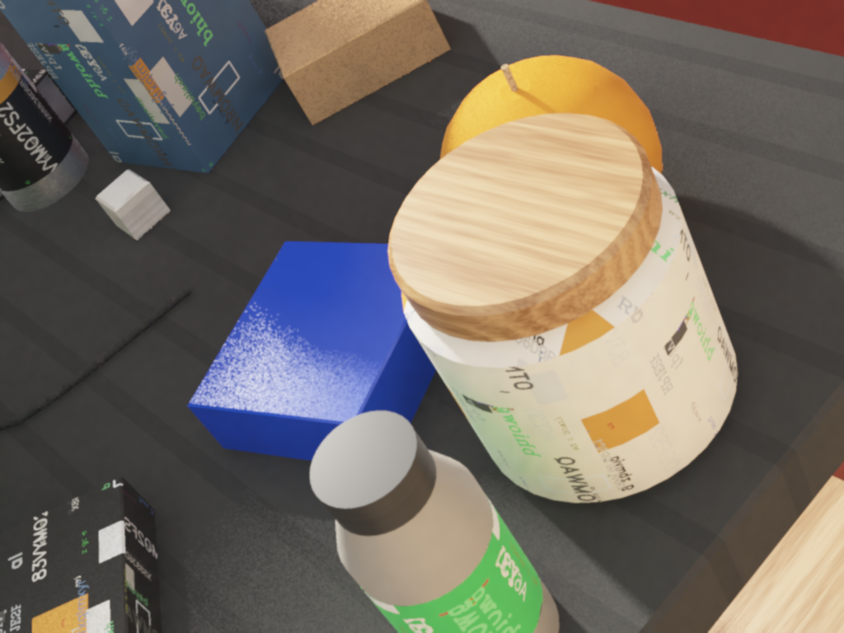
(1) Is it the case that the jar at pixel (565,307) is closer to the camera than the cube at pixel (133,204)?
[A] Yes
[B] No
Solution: A
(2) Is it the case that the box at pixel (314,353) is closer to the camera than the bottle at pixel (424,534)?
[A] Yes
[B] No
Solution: B
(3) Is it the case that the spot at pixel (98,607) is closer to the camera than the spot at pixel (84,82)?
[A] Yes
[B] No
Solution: A
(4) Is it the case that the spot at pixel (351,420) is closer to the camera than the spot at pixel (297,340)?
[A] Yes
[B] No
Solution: A
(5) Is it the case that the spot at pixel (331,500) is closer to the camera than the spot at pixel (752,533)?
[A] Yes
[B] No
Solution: A
